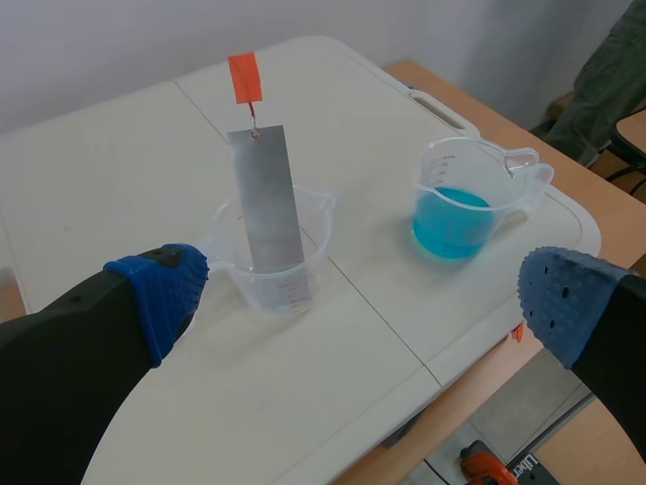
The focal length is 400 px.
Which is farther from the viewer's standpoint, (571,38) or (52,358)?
(571,38)

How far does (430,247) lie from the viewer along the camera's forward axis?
0.38 metres

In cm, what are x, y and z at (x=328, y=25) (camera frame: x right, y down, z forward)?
(0.5, -48.2, 84.3)

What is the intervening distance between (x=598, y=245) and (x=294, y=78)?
0.45 meters

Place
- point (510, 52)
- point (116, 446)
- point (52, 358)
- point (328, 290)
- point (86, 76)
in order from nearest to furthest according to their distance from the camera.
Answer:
point (52, 358)
point (116, 446)
point (328, 290)
point (86, 76)
point (510, 52)

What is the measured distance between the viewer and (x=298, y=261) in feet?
1.15

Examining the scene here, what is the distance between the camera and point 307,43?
2.100 ft

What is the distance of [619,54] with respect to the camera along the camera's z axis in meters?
1.12

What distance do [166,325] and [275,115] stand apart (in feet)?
1.57

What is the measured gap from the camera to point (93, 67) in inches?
24.54

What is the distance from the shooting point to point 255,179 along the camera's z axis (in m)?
0.32

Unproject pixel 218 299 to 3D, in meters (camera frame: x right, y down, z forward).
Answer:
(-0.099, 0.045, 0.364)

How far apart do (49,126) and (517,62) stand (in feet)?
4.86

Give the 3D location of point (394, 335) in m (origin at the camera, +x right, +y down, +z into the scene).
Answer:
(0.059, 0.074, 0.344)

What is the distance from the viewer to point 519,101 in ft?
5.38

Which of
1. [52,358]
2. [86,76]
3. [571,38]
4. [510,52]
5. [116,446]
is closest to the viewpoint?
[52,358]

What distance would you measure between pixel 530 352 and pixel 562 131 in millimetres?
1118

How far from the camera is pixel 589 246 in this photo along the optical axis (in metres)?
0.40

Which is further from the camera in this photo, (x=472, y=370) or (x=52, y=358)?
(x=472, y=370)

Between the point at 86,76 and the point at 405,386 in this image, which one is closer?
the point at 405,386

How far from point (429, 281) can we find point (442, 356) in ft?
0.24

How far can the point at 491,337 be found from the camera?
1.122ft

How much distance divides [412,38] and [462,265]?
0.85 meters
